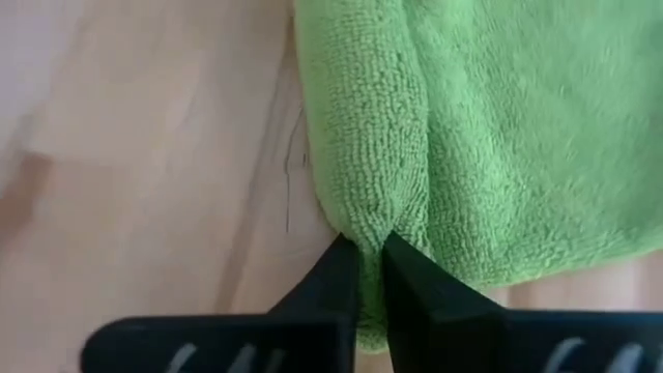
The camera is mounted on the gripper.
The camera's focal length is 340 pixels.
From the camera's point of view, is the spot at pixel (89,242) or the spot at pixel (221,352) farther away?
the spot at pixel (89,242)
Using depth, how far is the spot at pixel (610,246) from the spot at pixel (23,128)? In mm, please.
199 mm
Could you estimate how far the spot at pixel (310,53) is from the camera? In mm, please.
113 mm
What is the Euclidean distance between the spot at pixel (151,280) and the spot at pixel (310,53)? In mm, please.
86 mm
